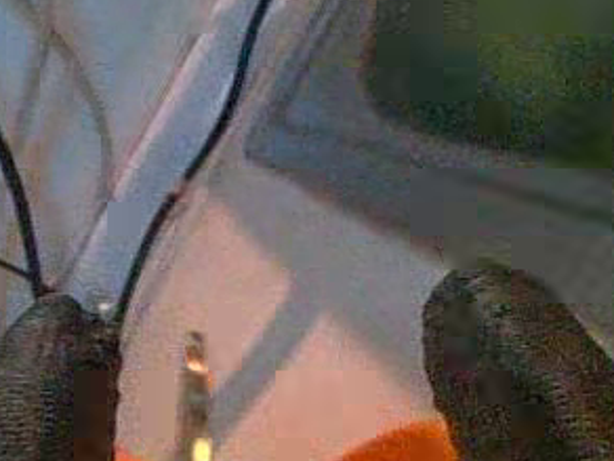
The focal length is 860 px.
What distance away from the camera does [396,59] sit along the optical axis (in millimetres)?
381

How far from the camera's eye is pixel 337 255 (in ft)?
0.965

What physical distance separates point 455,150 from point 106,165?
0.269m

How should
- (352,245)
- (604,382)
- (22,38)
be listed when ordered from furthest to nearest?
(22,38)
(352,245)
(604,382)

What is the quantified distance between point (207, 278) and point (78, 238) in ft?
0.400

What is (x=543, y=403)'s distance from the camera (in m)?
0.078

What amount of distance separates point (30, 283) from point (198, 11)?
0.179 metres

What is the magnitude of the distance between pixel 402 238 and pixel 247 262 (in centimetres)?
12.0

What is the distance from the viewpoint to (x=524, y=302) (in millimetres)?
93

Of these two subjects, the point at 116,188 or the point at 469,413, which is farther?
the point at 116,188

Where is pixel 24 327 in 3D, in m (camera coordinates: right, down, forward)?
(-0.031, 0.011, 0.091)

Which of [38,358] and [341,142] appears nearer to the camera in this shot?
[38,358]

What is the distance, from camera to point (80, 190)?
0.477 metres

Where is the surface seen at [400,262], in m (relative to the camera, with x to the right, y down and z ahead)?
(0.027, 0.010, 0.256)

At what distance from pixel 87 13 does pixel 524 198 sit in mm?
314

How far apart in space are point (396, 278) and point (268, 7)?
26.6cm

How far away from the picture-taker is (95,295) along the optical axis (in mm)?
474

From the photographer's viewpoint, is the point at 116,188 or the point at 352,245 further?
the point at 116,188

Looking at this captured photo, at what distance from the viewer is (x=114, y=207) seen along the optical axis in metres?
0.481

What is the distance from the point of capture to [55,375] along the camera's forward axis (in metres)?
0.080

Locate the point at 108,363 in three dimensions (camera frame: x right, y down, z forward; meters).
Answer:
(-0.022, 0.015, 0.093)

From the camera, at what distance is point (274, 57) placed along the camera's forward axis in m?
0.462

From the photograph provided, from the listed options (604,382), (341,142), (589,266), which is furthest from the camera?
(341,142)
